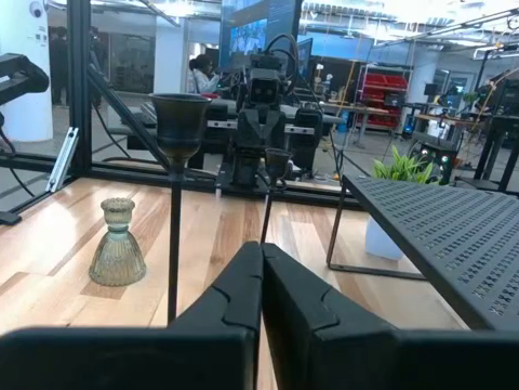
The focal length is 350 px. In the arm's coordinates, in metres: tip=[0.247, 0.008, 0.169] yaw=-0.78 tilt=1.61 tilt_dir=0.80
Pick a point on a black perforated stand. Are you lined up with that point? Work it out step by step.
Black perforated stand: pixel (488, 247)
Where the gripper would land if lowered straight down: below the image
Error right in the image ≈ 0.206 m
Error up in the image ≈ 0.159 m
Image right, in the arm's axes = (cos(yaw), sin(yaw)) = (cos(-0.78), sin(-0.78)) = (0.711, -0.703)
Image up, in the arm's axes = (-sin(yaw), cos(yaw)) = (0.703, 0.711)
Move = error right × image right + error up × image up = 0.206 × (0.711, -0.703) + 0.159 × (0.703, 0.711) = (0.258, -0.032) m
New position = tip + move = (0.247, 0.008) + (0.258, -0.032) = (0.505, -0.024) m
Distance to move = √(0.258² + (-0.032)²) = 0.260 m
Lined up (within 0.02 m)? 0.260 ≥ 0.02, so no
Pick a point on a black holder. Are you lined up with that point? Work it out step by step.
Black holder: pixel (180, 107)
Where the gripper would land if lowered straight down: below the image
Error right in the image ≈ -0.039 m
Error up in the image ≈ 0.084 m
Image right, in the arm's axes = (cos(yaw), sin(yaw)) = (cos(-0.78), sin(-0.78)) = (0.711, -0.703)
Image up, in the arm's axes = (-sin(yaw), cos(yaw)) = (0.703, 0.711)
Move = error right × image right + error up × image up = -0.039 × (0.711, -0.703) + 0.084 × (0.703, 0.711) = (0.031, 0.087) m
New position = tip + move = (0.247, 0.008) + (0.031, 0.087) = (0.278, 0.095) m
Distance to move = √(0.031² + 0.087²) = 0.092 m
Lined up (within 0.02 m)? 0.092 ≥ 0.02, so no
